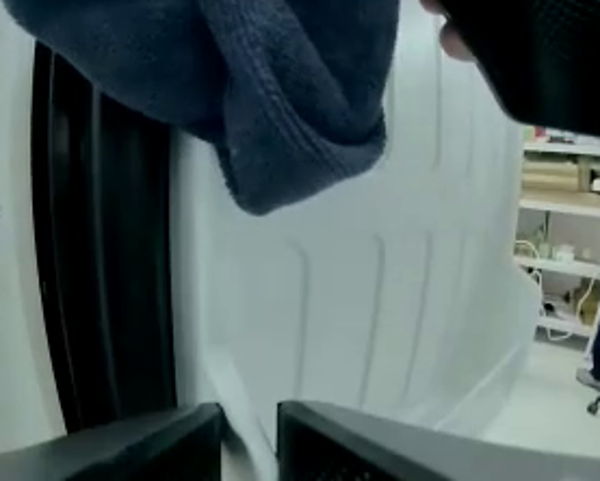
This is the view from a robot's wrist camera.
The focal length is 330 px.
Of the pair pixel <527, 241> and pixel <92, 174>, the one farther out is pixel <527, 241>.
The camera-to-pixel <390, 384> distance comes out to 0.218m.
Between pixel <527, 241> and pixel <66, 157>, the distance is 3.031m.
